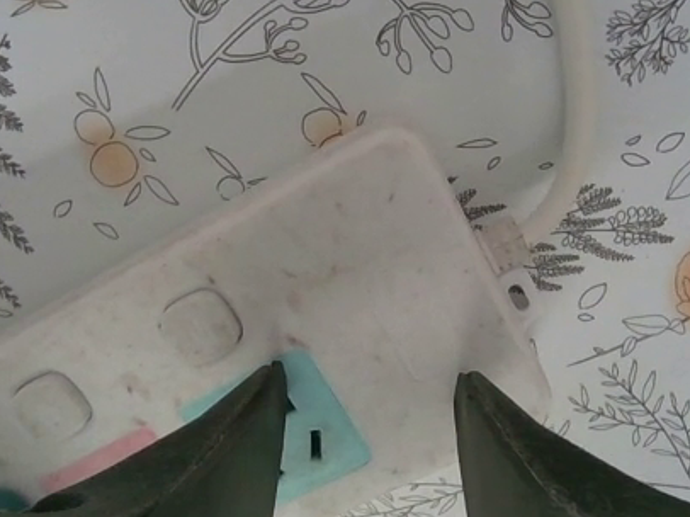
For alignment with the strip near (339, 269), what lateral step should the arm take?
0.7 cm left
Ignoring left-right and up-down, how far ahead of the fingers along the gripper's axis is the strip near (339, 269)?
~2.2 cm
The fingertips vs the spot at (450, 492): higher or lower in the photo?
higher
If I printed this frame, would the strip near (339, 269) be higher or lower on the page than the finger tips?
higher
